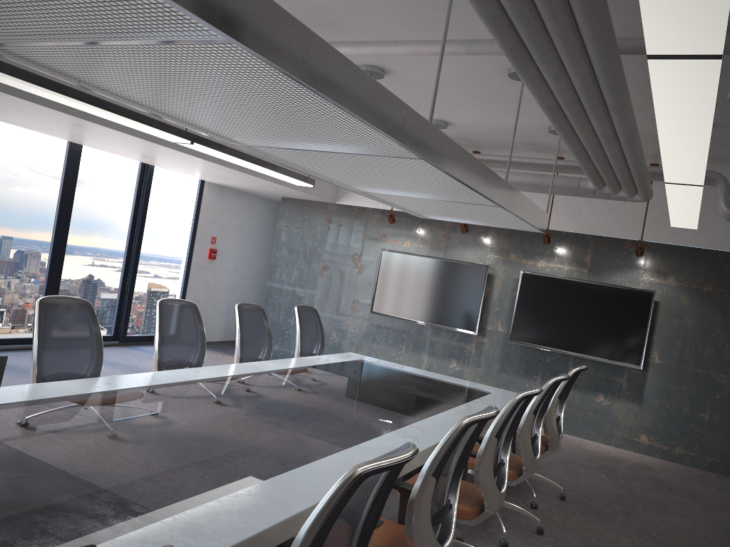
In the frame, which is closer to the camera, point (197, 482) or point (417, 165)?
point (197, 482)

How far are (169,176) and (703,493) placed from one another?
25.4ft

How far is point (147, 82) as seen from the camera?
2.79 m

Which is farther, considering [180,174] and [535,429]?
[180,174]

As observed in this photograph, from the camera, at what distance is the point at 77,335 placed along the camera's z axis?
3.96 meters

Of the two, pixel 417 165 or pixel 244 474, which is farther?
pixel 417 165

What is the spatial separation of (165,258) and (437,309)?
4067 millimetres

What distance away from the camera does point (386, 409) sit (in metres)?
4.23

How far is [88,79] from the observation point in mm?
2934

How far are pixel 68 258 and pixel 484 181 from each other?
19.2ft

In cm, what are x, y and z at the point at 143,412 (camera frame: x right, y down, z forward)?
(-113, 71, 323)

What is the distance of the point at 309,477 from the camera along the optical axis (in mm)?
2676

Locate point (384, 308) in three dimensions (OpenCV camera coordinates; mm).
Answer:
(281, 507, 9076)

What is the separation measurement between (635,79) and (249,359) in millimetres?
3803

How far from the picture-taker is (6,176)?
710 centimetres

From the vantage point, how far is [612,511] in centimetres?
527

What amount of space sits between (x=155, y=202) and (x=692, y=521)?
7.50 metres

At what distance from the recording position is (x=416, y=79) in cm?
551

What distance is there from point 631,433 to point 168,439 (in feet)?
21.0

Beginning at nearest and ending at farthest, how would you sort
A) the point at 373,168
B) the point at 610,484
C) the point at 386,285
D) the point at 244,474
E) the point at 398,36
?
the point at 244,474 → the point at 373,168 → the point at 398,36 → the point at 610,484 → the point at 386,285

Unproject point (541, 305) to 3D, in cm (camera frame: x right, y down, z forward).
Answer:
(226, 41, 809)

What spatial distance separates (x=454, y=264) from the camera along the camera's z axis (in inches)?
340

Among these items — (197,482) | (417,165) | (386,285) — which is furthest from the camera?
(386,285)
